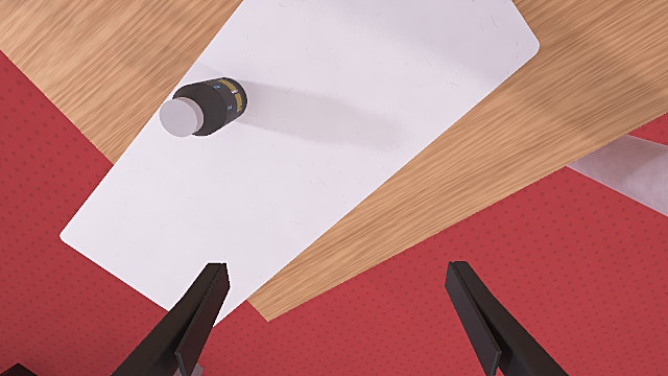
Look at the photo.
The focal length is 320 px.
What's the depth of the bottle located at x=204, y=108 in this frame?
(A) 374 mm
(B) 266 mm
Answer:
B
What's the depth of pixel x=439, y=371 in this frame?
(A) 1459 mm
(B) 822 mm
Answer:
A
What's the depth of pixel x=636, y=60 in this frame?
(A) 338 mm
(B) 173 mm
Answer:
A
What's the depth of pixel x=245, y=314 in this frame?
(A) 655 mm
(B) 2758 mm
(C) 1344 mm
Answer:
C
